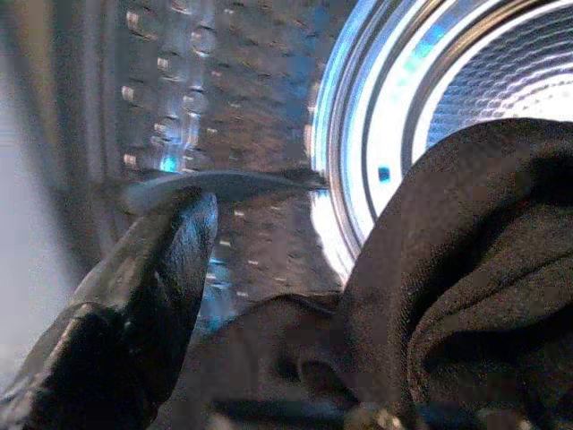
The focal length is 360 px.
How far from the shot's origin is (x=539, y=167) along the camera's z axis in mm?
74

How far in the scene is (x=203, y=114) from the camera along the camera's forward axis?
1.264 feet

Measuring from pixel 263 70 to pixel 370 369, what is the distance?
1.277 feet

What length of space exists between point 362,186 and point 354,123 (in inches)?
3.51

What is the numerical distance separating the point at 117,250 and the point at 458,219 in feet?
0.229

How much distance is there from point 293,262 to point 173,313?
408 mm

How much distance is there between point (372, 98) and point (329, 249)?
0.698 feet

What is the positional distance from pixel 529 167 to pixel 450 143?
0.023 meters

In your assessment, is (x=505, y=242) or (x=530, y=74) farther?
(x=530, y=74)

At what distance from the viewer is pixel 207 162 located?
40.2cm

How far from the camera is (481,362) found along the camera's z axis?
0.072m

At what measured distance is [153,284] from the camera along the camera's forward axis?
0.061m

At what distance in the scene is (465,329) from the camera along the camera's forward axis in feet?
0.238

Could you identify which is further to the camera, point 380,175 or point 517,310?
point 380,175

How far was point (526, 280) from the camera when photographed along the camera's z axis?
68 mm

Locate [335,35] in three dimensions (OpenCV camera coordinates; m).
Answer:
(0.061, -0.218, 0.448)

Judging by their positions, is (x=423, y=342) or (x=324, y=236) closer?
(x=423, y=342)

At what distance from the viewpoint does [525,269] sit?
6.9cm

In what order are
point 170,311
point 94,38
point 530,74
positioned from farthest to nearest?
point 530,74
point 94,38
point 170,311

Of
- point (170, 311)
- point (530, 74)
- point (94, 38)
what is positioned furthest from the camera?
point (530, 74)

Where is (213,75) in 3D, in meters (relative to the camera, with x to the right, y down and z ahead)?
(-0.076, -0.142, 0.381)

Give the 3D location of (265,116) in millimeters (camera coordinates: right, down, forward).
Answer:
(-25, -115, 443)

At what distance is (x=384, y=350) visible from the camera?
8.8 centimetres
